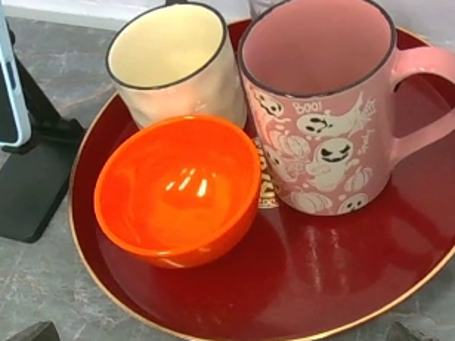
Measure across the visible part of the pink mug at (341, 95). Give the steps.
Actual size ~ 12.3 cm
Opposite edges: (268, 10), (398, 161)
Size in pixels = sqrt((398 - 268)**2 + (161 - 10)**2) = 199 px
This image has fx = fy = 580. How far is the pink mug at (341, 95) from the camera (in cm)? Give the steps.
Depth = focal length * actual size / size in pixels = 580 * 12.3 / 199 = 35.8 cm
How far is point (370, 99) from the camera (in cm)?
31.0
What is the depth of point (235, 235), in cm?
35.4
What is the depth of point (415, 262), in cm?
36.3
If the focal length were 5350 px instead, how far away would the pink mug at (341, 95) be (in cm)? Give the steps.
Depth = focal length * actual size / size in pixels = 5350 * 12.3 / 199 = 330.7 cm
